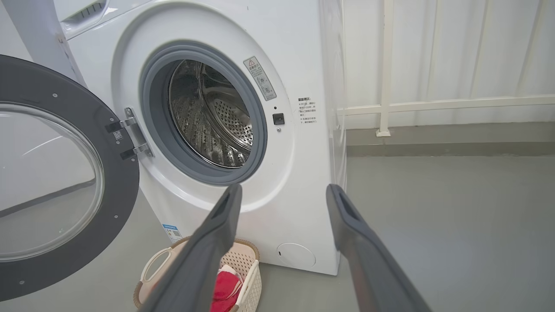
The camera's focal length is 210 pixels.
Q1. Which is closer to where the photo was taken from, point (204,160) or the round door @ (121,195)? Format: JSON
A1. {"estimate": "round door @ (121,195)"}

Q2. i need the depth for point (173,11)
Give it in cm. Roughly is fine. Format: JSON
A2. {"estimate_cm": 37}

Q3. Are the camera and point (390,125) separated by more than 200 cm? Format: JSON
A3. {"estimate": false}

Q4. How far does the low grey kerb @ (451,145) lie from the point of view of this shot, in cm? Roughly is fine. Format: JSON
A4. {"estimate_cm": 96}

Q5. What distance is there between the round door @ (121,195) and point (204,160), in cm? Roughly is fine. Format: JSON
A5. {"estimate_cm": 21}

Q6. dist the low grey kerb @ (451,145) to the white railing @ (385,64), in cm? Roughly is fine. Format: JSON
A6. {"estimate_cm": 48}

